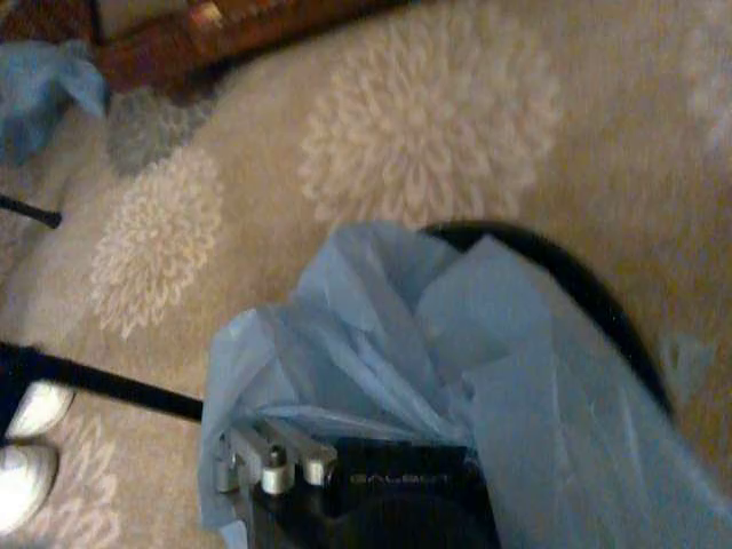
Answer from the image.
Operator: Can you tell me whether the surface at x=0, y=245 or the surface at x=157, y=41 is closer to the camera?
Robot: the surface at x=157, y=41
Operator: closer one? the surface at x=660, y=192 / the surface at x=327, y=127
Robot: the surface at x=660, y=192
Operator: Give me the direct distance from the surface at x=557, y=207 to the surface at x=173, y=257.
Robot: 66.8 cm
